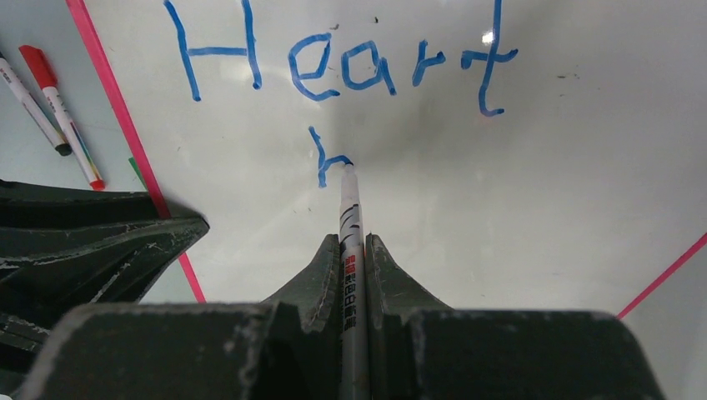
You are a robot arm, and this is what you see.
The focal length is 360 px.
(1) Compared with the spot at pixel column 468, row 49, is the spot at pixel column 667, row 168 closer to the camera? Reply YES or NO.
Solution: NO
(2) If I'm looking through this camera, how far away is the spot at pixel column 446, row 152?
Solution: About 0.183 metres
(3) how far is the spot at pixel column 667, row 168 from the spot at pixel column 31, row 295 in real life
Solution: About 0.317 metres
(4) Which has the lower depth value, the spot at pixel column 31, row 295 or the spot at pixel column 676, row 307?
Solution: The spot at pixel column 31, row 295
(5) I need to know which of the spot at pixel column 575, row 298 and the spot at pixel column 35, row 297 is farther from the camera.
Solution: The spot at pixel column 575, row 298
